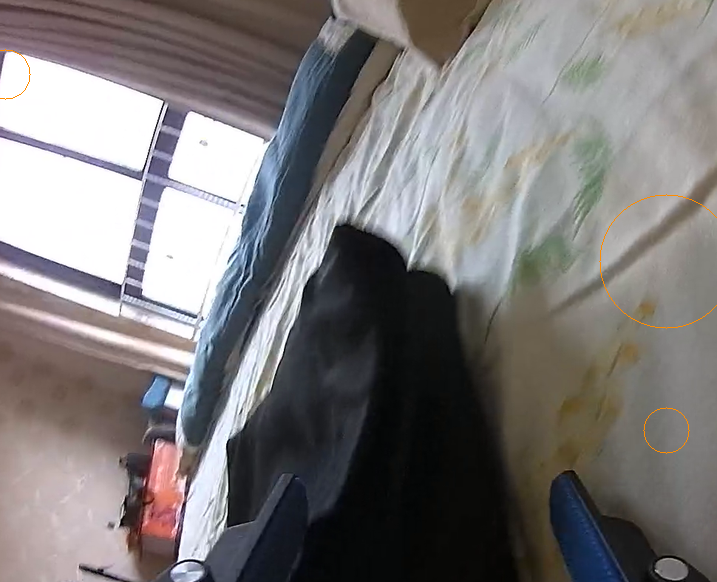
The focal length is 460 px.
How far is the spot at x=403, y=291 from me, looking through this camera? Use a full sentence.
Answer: Looking through the camera, the spot at x=403, y=291 is about 6.8 in away.
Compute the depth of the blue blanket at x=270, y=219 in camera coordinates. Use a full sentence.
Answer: The scene depth at the blue blanket at x=270, y=219 is 36.1 in.
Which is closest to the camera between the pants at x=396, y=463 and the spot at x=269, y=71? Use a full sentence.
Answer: In the comparison between the pants at x=396, y=463 and the spot at x=269, y=71, the closer to the camera is the pants at x=396, y=463.
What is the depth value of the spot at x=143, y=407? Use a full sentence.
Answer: The photo places the spot at x=143, y=407 at a depth of 85.0 in.
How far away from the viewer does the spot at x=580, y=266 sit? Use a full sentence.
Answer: The spot at x=580, y=266 has a depth from the camera of 5.1 in.
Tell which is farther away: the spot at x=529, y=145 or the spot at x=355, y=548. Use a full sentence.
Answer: From the camera's viewpoint, the farther of the spot at x=529, y=145 and the spot at x=355, y=548 is the spot at x=529, y=145.
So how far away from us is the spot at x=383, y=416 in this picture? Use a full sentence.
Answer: The spot at x=383, y=416 has a depth from the camera of 5.5 in.
